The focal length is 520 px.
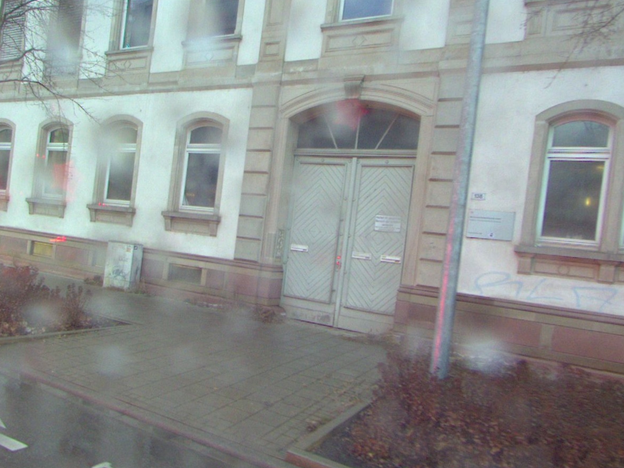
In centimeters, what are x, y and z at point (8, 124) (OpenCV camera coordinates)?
(-857, -299, 1391)

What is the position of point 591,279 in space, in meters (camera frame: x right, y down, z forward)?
(3.93, 0.63, 8.06)

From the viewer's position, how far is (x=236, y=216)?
10572mm

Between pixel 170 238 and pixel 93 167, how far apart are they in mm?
3047

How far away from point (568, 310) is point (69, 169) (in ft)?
36.6

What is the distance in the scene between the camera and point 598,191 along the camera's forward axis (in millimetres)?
8329

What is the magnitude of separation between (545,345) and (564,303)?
25.2 inches

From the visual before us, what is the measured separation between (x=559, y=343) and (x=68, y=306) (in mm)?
7301

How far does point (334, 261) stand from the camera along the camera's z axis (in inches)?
397

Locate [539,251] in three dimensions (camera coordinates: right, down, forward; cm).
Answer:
(331, 26, 824)

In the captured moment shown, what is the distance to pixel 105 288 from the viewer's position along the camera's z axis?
1127 cm

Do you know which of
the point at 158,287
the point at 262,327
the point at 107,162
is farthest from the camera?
the point at 107,162

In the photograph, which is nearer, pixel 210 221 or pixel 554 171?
pixel 554 171

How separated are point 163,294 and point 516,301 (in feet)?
22.5

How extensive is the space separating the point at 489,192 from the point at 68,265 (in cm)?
970

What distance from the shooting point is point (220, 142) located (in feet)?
35.4

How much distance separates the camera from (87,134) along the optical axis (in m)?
12.5

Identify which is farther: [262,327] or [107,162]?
[107,162]

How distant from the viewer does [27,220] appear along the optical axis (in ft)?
43.6

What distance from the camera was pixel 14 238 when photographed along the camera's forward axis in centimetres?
1340

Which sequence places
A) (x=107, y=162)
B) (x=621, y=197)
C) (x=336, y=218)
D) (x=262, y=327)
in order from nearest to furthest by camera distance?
(x=621, y=197), (x=262, y=327), (x=336, y=218), (x=107, y=162)

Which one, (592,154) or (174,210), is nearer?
(592,154)

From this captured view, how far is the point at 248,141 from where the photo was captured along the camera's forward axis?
1051 cm
